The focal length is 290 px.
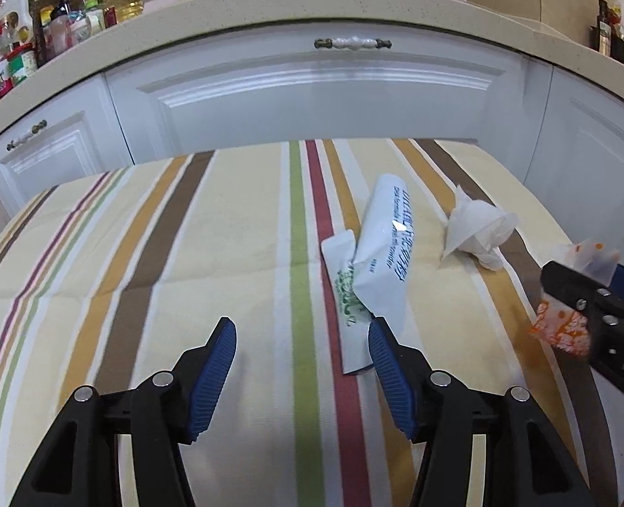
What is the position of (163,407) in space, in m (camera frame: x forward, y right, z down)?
(0.062, -0.040, 0.043)

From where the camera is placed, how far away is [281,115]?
0.42 meters

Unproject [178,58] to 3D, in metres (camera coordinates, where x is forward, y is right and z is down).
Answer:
(0.313, -0.194, -0.287)

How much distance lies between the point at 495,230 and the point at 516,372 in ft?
0.29

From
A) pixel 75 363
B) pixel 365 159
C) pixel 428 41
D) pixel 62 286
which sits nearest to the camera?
pixel 75 363

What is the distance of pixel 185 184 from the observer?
281mm

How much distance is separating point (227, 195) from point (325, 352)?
17.9 centimetres

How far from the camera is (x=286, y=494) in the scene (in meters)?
0.09

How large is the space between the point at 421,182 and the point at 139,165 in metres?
0.36

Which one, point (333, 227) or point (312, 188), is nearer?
point (333, 227)

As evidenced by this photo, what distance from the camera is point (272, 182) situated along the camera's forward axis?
0.27 meters

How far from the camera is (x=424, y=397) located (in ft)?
0.24

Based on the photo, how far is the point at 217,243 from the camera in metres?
0.21

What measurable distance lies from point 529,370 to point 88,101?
0.60 m

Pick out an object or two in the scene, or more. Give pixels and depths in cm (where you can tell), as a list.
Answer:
- flat green-printed packet (344,287)
- white tube (383,250): 16.2 cm
- striped tablecloth (191,250): 20.4 cm

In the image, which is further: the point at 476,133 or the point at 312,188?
the point at 476,133

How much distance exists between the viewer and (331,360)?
0.461 ft

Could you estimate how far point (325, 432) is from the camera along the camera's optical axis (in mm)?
114
